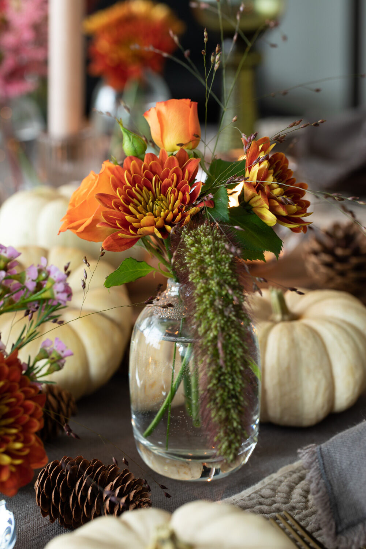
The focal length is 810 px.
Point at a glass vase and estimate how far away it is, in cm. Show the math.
Location: (177, 396)
Endpoints: (154, 302), (200, 478)
Span in pixels = sqrt((200 - 154)^2 + (478 - 302)^2) = 182 px
Physical span ≈ 10.4 cm
Distance from the camera = focal length * physical span / span in pixels = 810 * 10.4 / 182 = 46.3 cm
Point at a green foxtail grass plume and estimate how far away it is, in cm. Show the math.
Location: (220, 338)
Endpoints: (205, 223), (234, 460)
Span in pixels = sqrt((234 - 205)^2 + (460 - 223)^2) = 239 px
Physical span ≈ 12.5 cm
Distance from the camera = focal length * physical span / span in pixels = 810 * 12.5 / 239 = 42.4 cm
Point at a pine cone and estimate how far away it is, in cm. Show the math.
Location: (87, 490)
Endpoints: (36, 490), (149, 490)
Span in pixels = 149 - 36 = 113 px
Physical span ≈ 6.0 cm
Distance from the camera = focal length * physical span / span in pixels = 810 * 6.0 / 113 = 43.0 cm
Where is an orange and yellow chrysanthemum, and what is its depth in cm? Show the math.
Location: (149, 198)
Endpoints: (103, 241), (198, 160)
Span in pixels = sqrt((198 - 103)^2 + (241 - 160)^2) = 125 px
Physical span ≈ 6.4 cm
Distance from the camera = focal length * physical span / span in pixels = 810 * 6.4 / 125 = 41.5 cm
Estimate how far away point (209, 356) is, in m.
0.43
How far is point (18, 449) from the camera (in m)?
0.37
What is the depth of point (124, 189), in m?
0.41
